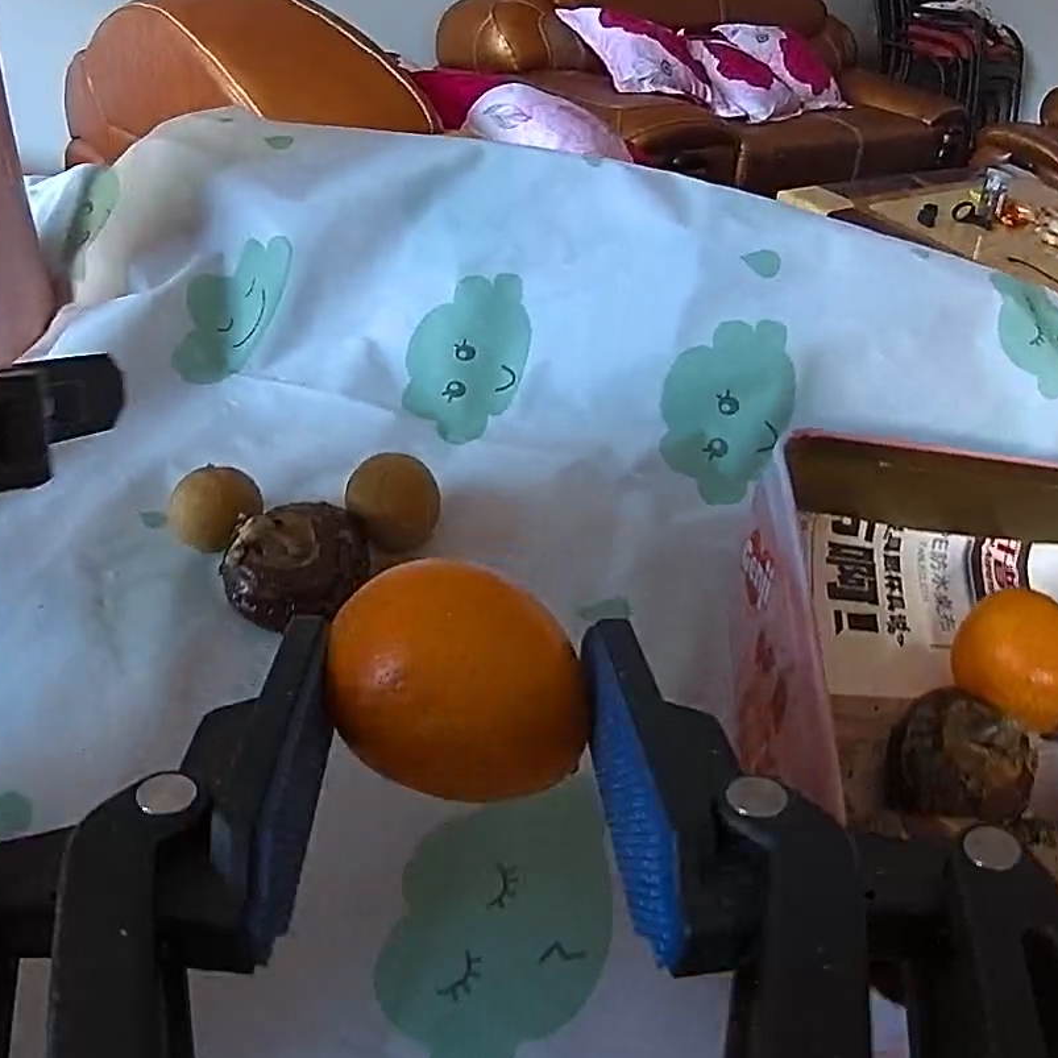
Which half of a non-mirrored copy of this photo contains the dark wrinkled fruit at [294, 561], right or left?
Left.
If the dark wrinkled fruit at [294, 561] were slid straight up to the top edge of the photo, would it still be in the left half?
Yes.
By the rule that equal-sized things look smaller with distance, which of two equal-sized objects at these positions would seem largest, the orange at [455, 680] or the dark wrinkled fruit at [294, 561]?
The orange.
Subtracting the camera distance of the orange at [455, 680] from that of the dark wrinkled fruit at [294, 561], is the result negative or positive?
Positive.
